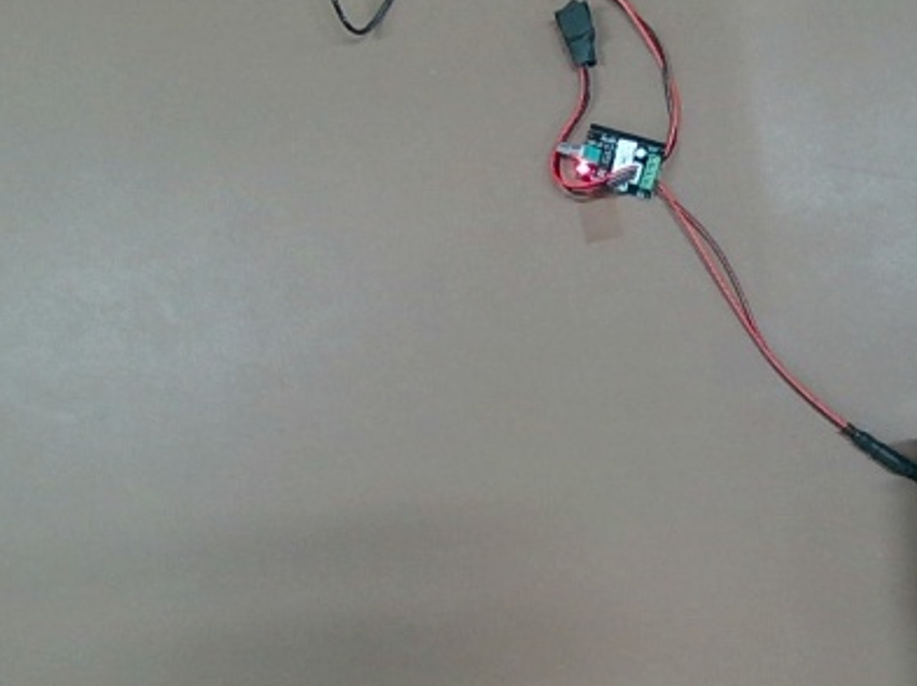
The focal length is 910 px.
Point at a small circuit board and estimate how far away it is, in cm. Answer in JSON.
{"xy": [612, 152], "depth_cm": 55.2}
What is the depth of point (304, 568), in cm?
60.8
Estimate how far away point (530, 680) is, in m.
0.596
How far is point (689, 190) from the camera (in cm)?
56.1
